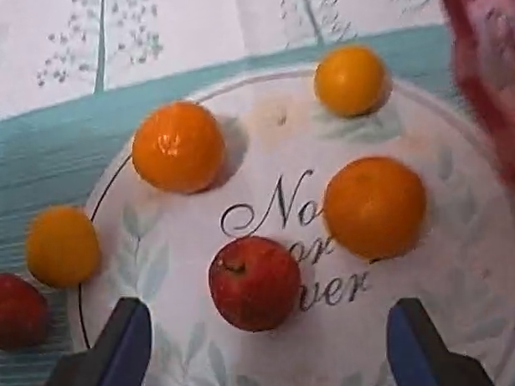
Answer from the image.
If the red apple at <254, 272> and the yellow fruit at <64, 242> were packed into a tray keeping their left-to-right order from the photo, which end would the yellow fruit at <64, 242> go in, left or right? left
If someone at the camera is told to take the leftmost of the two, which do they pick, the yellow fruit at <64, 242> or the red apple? the yellow fruit
